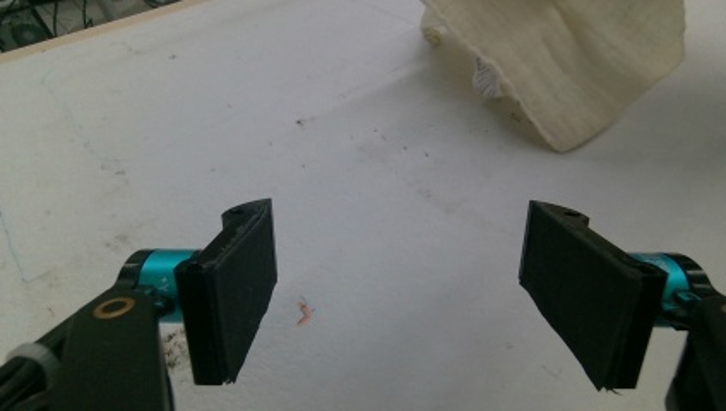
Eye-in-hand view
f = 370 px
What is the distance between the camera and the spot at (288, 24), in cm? Looking through the camera, the spot at (288, 24) is about 35.6 centimetres away.
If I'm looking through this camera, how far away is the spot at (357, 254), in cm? The spot at (357, 254) appears at a camera distance of 18.7 centimetres.
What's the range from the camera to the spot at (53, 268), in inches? The camera sees the spot at (53, 268) at a depth of 7.2 inches.
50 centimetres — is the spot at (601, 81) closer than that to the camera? Yes.
